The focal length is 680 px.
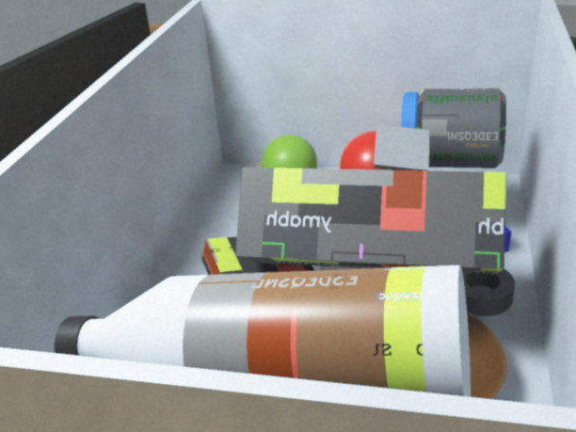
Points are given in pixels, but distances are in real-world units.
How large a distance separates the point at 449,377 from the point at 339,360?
0.152 ft

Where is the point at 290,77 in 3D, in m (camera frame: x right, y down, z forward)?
(0.003, -0.169, 0.832)

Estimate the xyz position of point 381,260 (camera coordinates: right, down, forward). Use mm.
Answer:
(72, 34, 526)

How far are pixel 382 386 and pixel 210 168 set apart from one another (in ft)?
1.996

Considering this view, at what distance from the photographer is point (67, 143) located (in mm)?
531

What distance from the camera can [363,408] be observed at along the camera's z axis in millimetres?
264

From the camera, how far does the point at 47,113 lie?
942mm

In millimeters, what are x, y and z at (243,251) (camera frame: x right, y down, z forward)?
(-36, 29, 552)

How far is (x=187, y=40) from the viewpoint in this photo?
76.8 centimetres

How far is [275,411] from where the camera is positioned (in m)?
0.276

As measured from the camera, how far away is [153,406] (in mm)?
290

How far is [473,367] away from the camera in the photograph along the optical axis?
0.558 metres

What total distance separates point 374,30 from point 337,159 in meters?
0.174

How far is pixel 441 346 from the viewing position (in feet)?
0.922

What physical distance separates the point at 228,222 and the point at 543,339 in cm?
36.5

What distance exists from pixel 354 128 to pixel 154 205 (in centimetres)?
28.2

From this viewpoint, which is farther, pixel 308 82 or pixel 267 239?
pixel 308 82

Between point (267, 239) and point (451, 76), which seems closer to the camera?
point (267, 239)

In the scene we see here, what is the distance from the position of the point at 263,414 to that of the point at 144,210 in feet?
1.412

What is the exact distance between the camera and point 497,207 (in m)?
0.513

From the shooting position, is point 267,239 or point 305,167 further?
point 305,167
